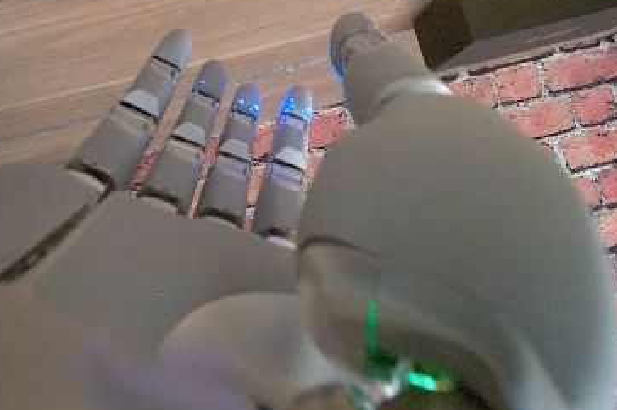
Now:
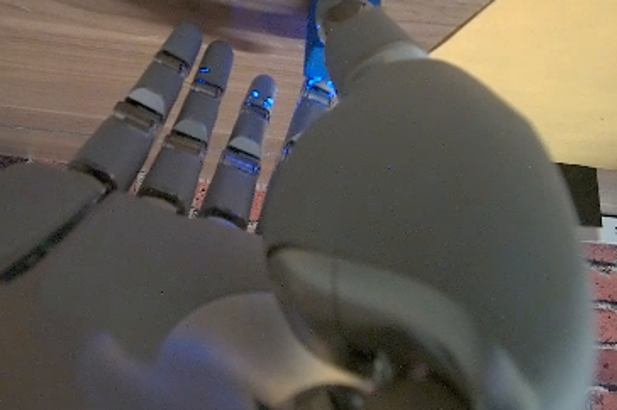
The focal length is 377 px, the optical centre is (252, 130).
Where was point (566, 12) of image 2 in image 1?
out of view
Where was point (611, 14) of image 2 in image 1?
out of view
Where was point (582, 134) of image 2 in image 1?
out of view
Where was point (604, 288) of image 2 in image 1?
out of view
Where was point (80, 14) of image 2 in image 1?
out of view
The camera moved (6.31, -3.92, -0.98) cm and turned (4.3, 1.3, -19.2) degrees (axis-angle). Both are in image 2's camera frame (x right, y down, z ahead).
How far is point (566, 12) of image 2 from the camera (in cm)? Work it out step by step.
Match in image 1: out of view, so can't triangulate
Depth by eye ≈ 14.7 cm
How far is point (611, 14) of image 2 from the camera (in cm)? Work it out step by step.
Match in image 1: out of view, so can't triangulate
Depth by eye ≈ 14.5 cm
